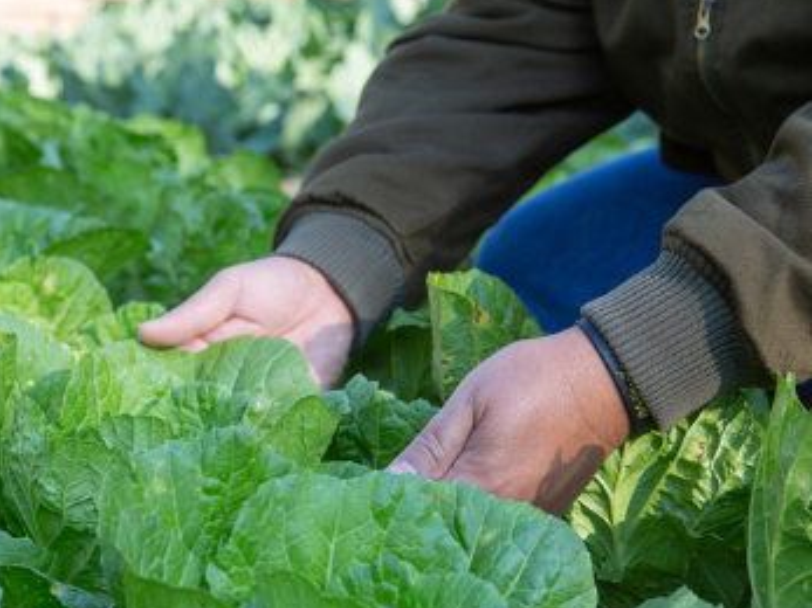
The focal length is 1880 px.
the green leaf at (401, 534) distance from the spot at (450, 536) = 3 cm
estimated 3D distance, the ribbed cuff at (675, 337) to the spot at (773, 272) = 7 cm
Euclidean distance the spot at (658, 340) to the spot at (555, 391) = 7 cm
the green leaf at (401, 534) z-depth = 104 cm
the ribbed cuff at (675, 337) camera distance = 116 cm
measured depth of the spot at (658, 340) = 116 cm
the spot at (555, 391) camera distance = 117 cm
